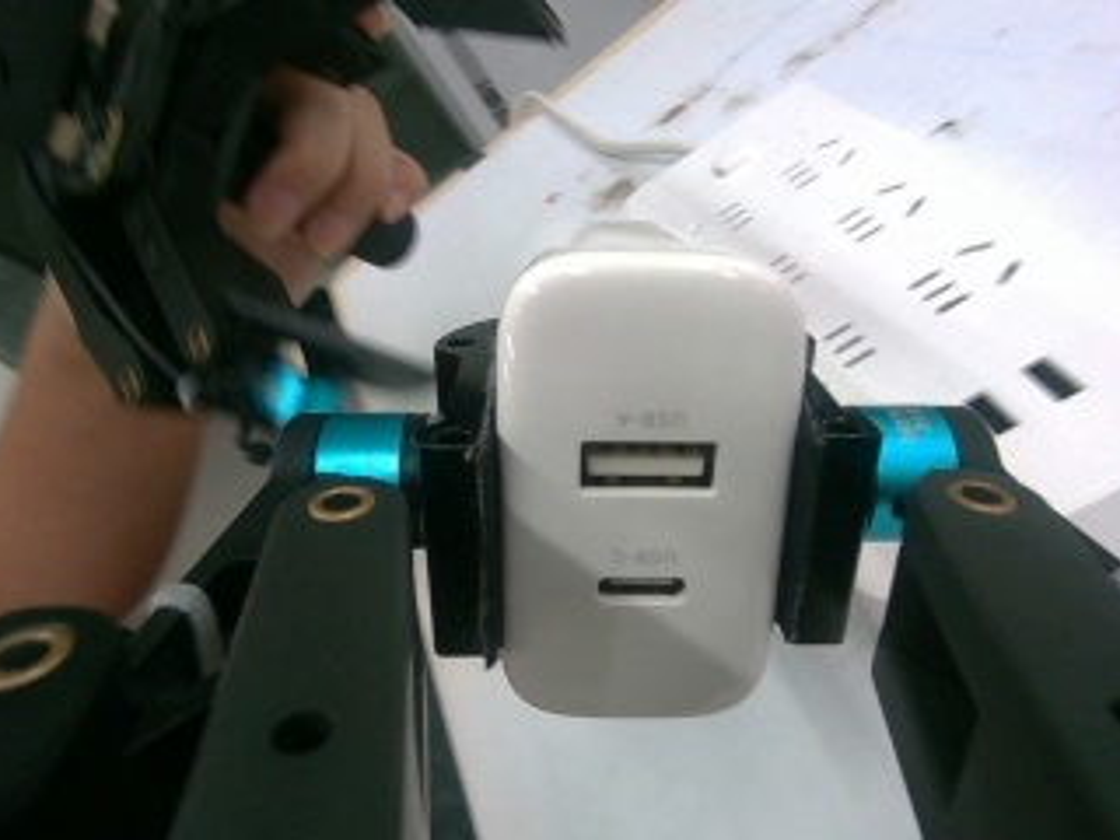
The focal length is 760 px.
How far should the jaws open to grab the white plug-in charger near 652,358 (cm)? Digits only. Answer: 3.4
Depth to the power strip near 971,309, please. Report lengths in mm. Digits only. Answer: 182
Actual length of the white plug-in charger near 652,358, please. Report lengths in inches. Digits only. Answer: 2.3
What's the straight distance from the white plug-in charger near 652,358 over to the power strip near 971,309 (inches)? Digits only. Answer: 5.2
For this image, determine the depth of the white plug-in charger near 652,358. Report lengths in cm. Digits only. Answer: 8.5
